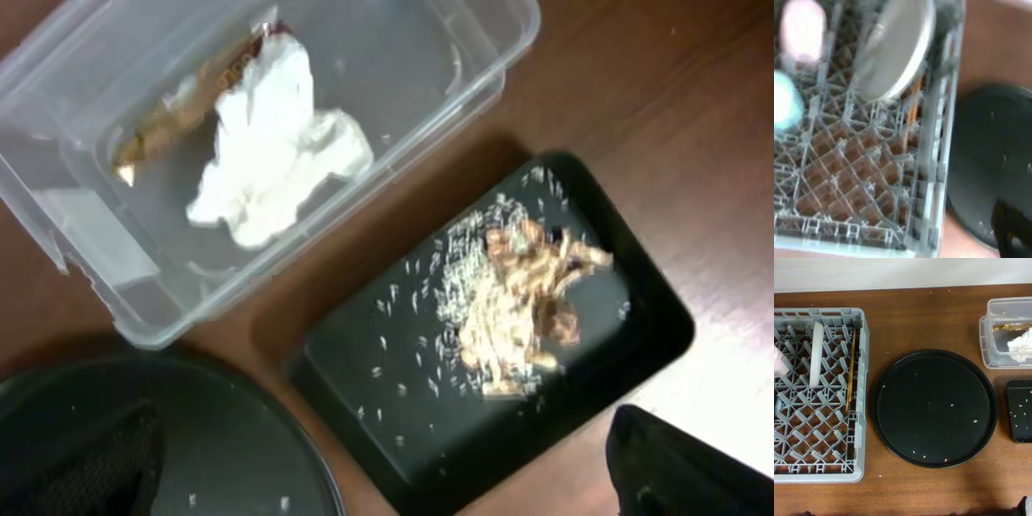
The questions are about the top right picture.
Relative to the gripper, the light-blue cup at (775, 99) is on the left.
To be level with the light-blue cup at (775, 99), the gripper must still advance 21.8 cm.
